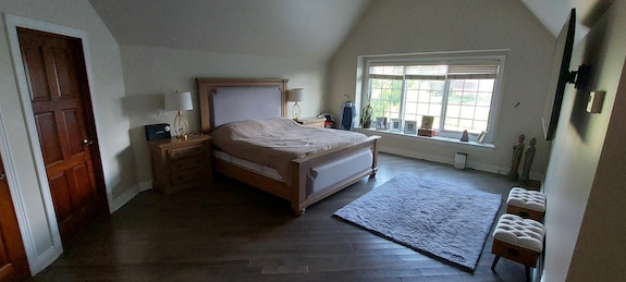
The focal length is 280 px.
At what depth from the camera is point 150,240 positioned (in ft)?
8.11

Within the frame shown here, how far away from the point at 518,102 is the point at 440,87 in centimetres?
119

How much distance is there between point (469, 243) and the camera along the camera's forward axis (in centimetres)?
254

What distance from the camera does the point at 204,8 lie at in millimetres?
3229

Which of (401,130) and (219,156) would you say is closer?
(219,156)

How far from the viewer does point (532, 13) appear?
12.6ft

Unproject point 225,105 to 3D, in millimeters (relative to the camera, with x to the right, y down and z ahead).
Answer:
(-1329, -546, 4189)

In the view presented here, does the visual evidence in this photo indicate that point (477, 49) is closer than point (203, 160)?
No

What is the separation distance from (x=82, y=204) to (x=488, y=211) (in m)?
4.23

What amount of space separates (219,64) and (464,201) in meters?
3.77

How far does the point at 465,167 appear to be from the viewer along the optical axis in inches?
185

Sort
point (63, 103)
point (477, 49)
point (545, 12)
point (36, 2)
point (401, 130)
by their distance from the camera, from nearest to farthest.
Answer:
point (36, 2) → point (63, 103) → point (545, 12) → point (477, 49) → point (401, 130)

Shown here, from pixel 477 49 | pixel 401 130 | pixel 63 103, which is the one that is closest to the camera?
pixel 63 103

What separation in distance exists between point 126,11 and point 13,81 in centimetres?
124

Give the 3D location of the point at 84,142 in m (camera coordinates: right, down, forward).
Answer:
(-2.28, 0.01, 2.69)

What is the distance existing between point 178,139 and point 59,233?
4.96ft

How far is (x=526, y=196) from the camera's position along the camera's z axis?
8.58 ft

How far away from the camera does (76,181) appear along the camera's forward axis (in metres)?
2.61

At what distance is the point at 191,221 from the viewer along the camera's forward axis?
2.80m

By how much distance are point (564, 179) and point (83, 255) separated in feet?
12.1

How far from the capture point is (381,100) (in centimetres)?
583

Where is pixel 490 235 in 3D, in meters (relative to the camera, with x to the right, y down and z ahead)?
(1.67, 0.89, 2.71)

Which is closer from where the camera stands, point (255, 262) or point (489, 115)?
point (255, 262)
